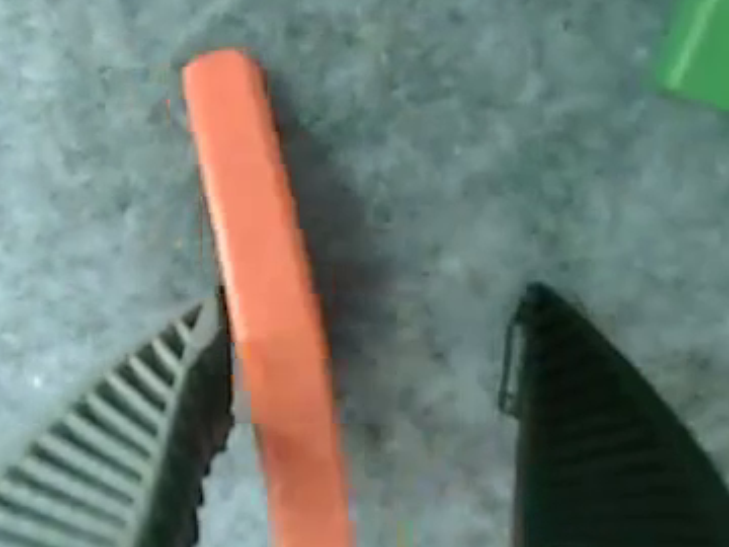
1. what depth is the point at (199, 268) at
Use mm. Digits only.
113
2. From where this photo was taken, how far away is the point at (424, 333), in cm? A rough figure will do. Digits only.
12
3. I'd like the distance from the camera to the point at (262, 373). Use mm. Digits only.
104
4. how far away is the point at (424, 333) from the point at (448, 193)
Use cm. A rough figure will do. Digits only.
2
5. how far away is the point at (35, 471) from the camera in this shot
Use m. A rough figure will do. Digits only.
0.09
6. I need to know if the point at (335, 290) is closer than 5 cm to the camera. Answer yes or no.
no
